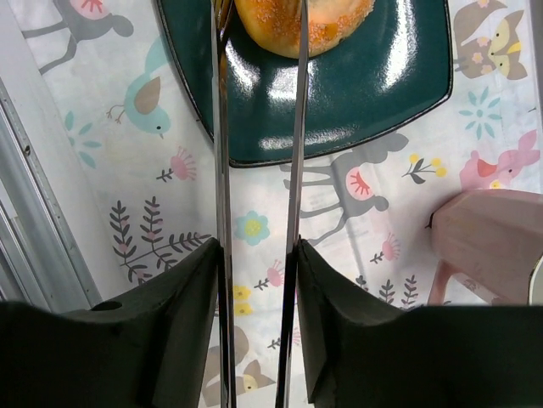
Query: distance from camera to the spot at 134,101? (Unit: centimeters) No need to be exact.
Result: 23
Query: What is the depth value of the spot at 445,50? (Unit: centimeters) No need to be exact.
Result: 23
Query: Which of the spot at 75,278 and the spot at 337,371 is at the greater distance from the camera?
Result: spot at 75,278
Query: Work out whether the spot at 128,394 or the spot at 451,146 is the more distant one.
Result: spot at 451,146
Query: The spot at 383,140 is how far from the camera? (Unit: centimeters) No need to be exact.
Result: 26
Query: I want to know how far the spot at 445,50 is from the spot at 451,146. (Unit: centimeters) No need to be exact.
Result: 7
